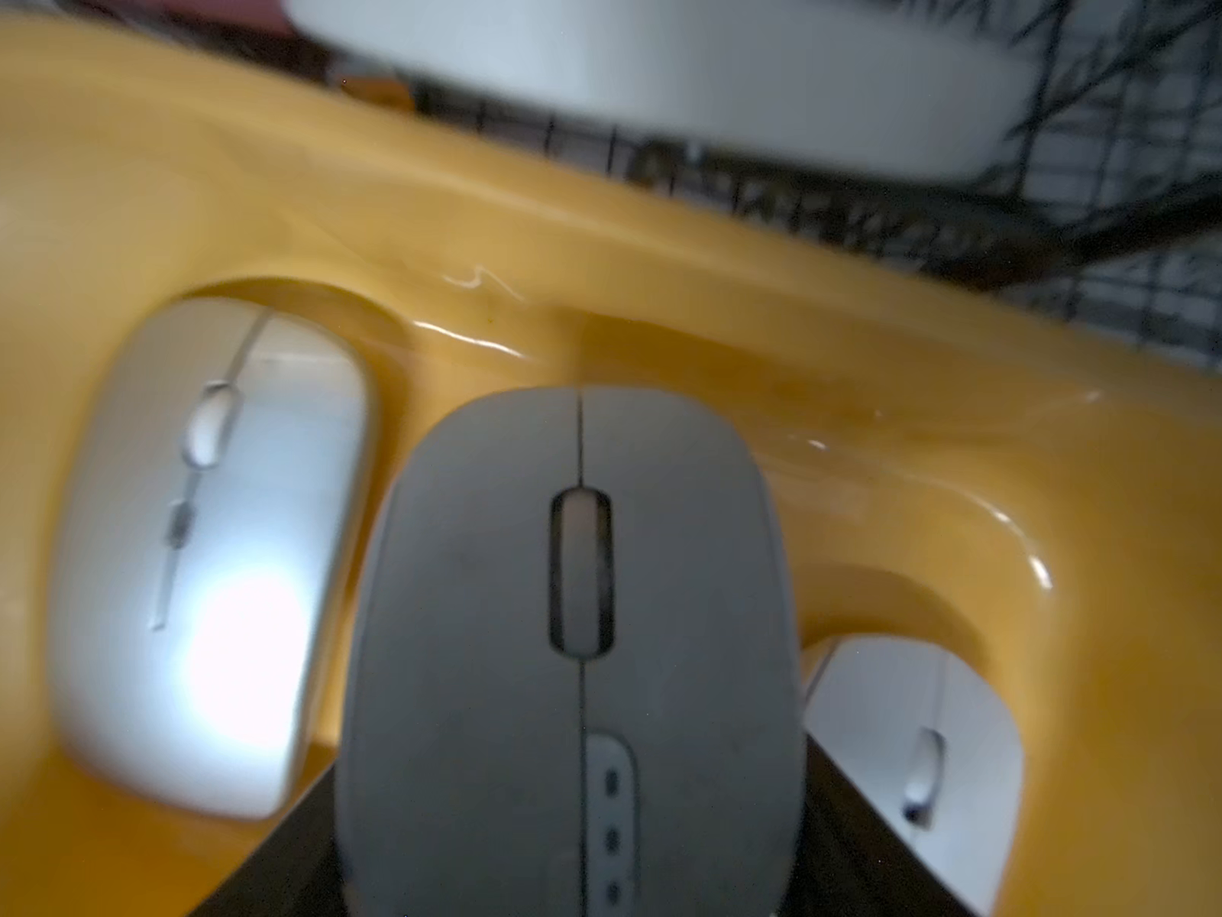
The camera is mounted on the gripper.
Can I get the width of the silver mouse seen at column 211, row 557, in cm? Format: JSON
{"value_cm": 5.4}

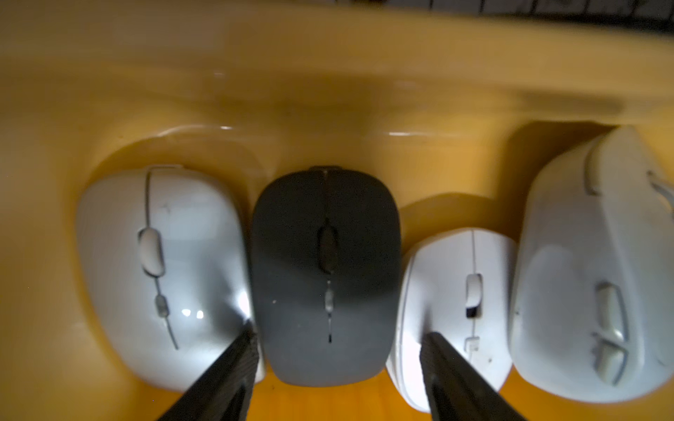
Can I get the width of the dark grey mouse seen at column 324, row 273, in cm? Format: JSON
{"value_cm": 5.3}

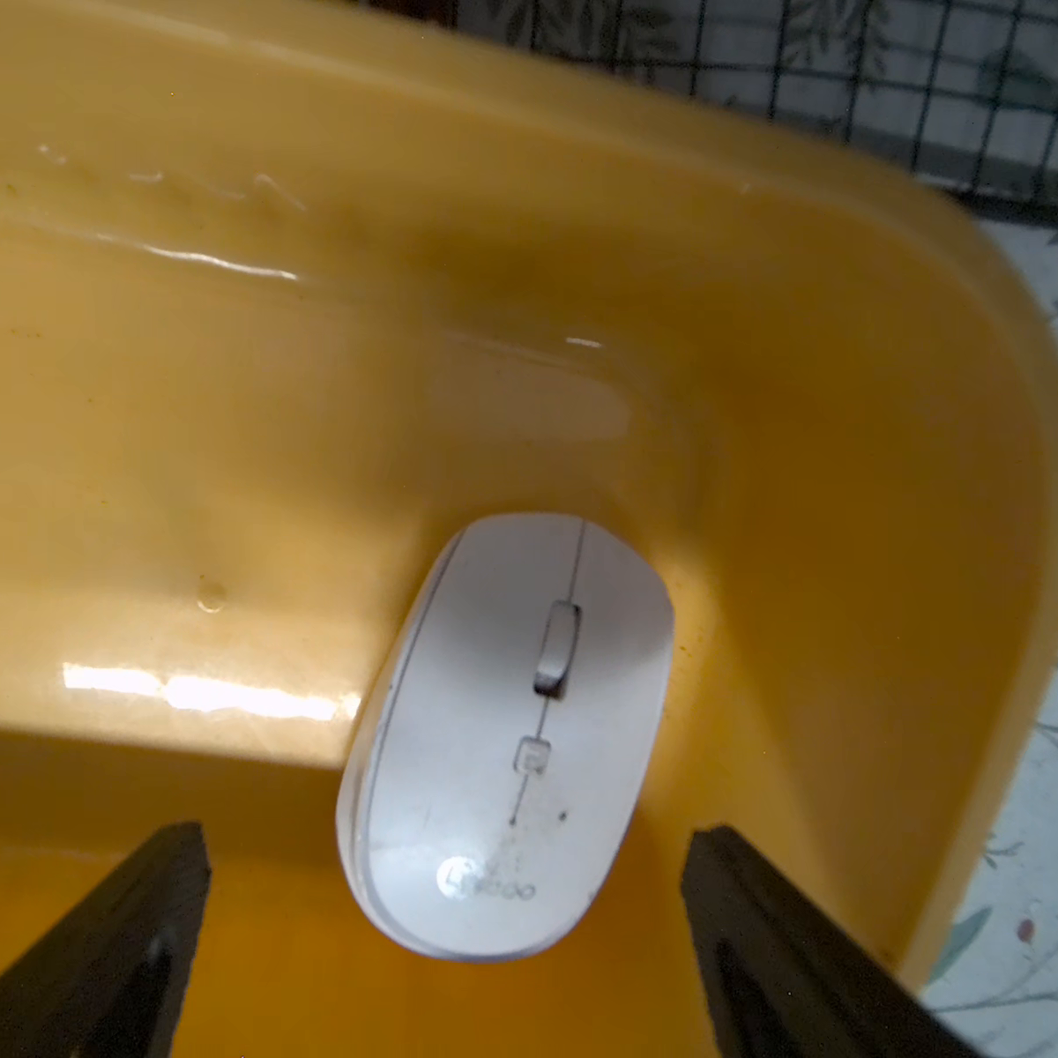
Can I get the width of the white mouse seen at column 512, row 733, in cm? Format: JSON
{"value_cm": 5.8}

